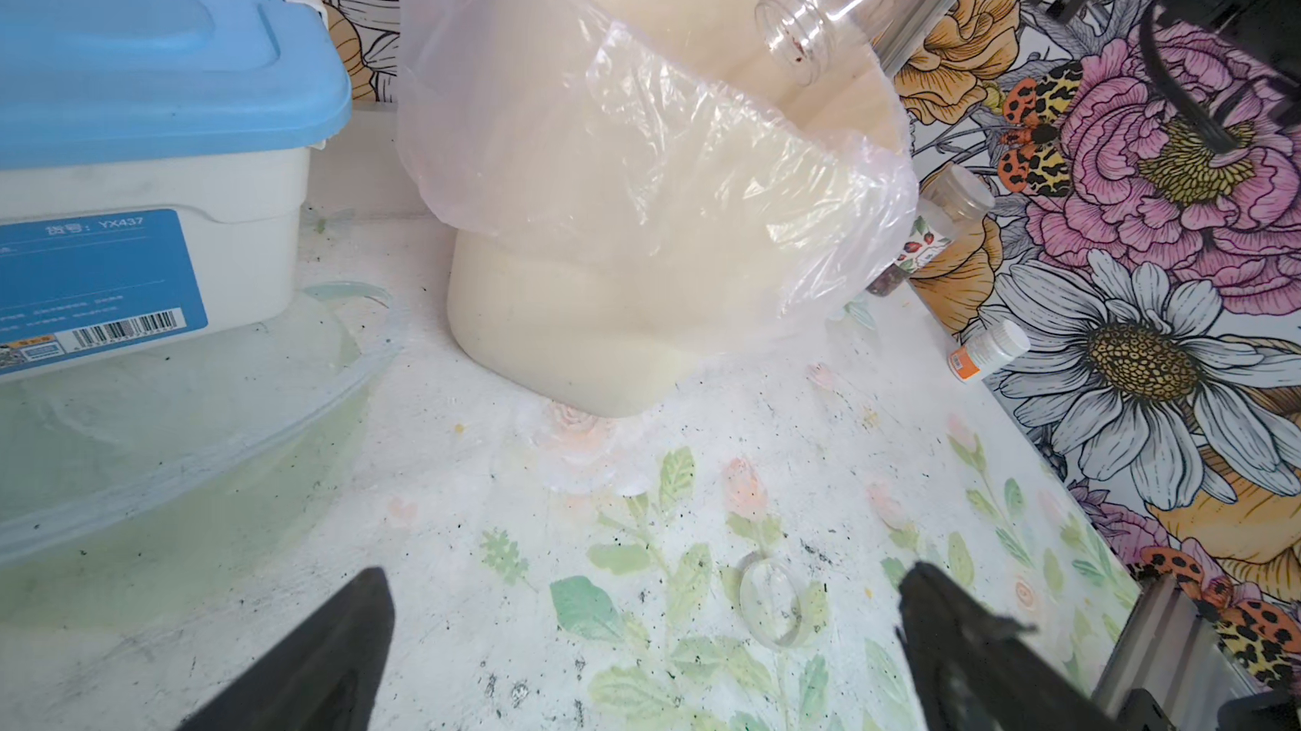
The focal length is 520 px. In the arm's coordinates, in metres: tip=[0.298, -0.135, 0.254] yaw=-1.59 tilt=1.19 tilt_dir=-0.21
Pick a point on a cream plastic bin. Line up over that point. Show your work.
Cream plastic bin: pixel (571, 323)
Spot straight below the gripper: (448, 697)
Error right in the image ≈ 0.016 m
Error up in the image ≈ 0.169 m
Image right, in the arm's axes = (cos(yaw), sin(yaw)) = (cos(-1.59), sin(-1.59)) = (-0.019, -1.000)
Image up, in the arm's axes = (-sin(yaw), cos(yaw)) = (1.000, -0.019)
Move = error right × image right + error up × image up = 0.016 × (-0.019, -1.000) + 0.169 × (1.000, -0.019) = (0.169, -0.019) m
Goal = tip + move = (0.298, -0.135) + (0.169, -0.019) = (0.467, -0.154) m
Length of the move = √(0.169² + (-0.019)²) = 0.170 m
Already lined up (within 0.02 m)? 0.170 ≥ 0.02, so no
